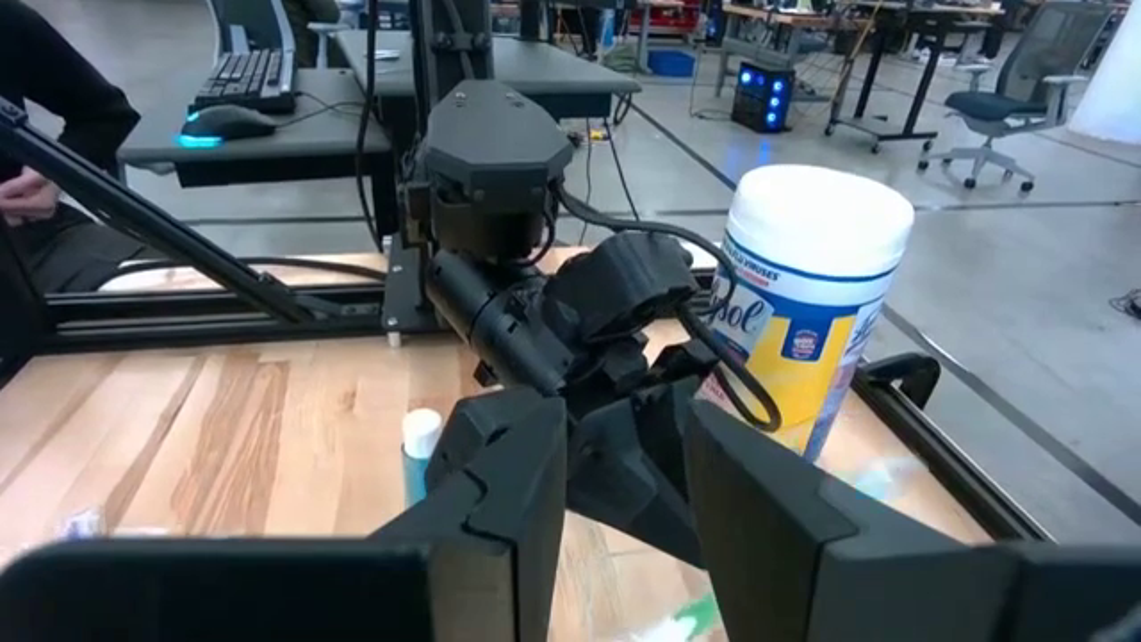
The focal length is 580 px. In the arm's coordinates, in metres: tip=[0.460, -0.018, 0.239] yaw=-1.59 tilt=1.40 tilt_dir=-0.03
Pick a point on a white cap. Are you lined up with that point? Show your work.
White cap: pixel (421, 427)
Going straight down, the gripper lands: below the picture
Offset right in the picture ~ -0.089 m
Offset up in the picture ~ 0.172 m
Picture right, in the arm's axes = (cos(yaw), sin(yaw)) = (cos(-1.59), sin(-1.59)) = (-0.019, -1.000)
Picture up, in the arm's axes = (-sin(yaw), cos(yaw)) = (1.000, -0.019)
Move = offset right * picture right + offset up * picture up = -0.089 * (-0.019, -1.000) + 0.172 * (1.000, -0.019) = (0.174, 0.086) m
Goal = tip + move = (0.460, -0.018) + (0.174, 0.086) = (0.634, 0.068) m
Length of the move = sqrt(0.174**2 + 0.086**2) = 0.194 m
Lined up (within 0.02 m)? 0.194 >= 0.02, so no
